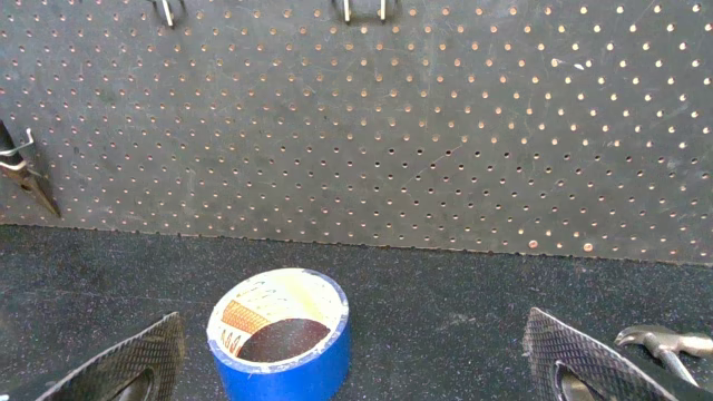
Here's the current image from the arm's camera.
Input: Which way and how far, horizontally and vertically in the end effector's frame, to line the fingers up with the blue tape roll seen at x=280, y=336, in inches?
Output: left: 2.4, then down: 5.9
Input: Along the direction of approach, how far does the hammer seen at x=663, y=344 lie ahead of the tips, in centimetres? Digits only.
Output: 11.1
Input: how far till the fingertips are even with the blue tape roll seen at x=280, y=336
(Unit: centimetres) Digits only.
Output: 12.5
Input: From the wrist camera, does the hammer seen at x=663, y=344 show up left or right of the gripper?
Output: right
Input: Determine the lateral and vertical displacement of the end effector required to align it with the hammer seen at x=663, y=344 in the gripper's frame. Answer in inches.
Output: right: 8.6, then down: 5.4
